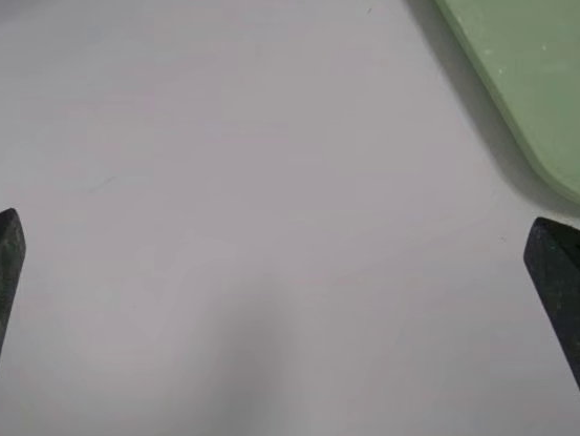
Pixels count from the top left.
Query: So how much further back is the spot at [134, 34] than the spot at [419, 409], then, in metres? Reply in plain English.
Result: Estimated 0.055 metres.
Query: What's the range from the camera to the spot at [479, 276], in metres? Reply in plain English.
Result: Close to 0.243 metres.
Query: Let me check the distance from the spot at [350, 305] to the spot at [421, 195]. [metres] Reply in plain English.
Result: The distance is about 0.048 metres.
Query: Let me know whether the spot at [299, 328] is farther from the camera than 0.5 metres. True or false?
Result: False
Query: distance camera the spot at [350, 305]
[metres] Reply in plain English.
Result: I'd say 0.243 metres.
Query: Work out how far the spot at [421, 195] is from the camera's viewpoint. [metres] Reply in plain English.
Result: I'd estimate 0.254 metres.
